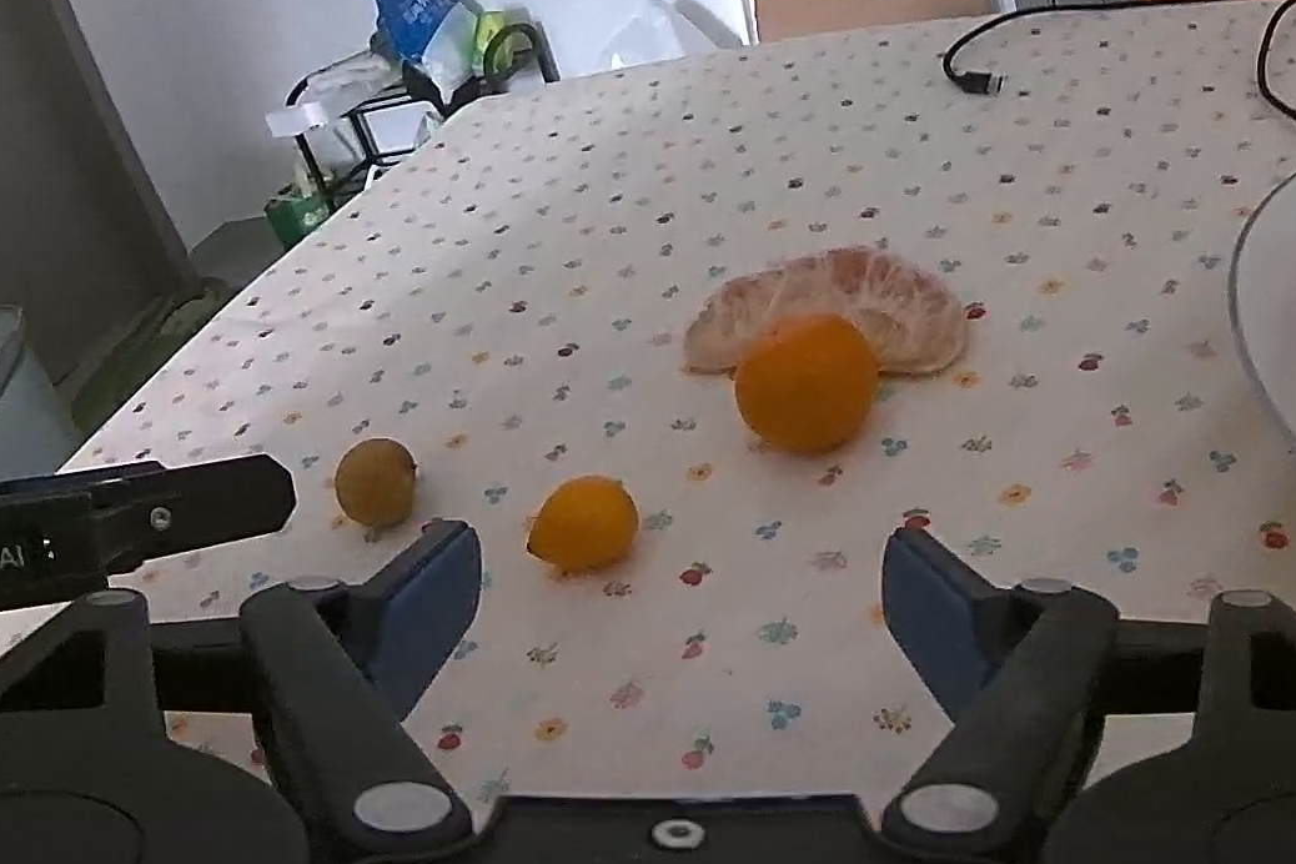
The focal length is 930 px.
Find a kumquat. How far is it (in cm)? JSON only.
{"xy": [584, 523], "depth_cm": 23.1}
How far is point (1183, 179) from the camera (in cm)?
30.9
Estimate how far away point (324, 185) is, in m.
2.098
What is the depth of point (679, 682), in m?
0.199
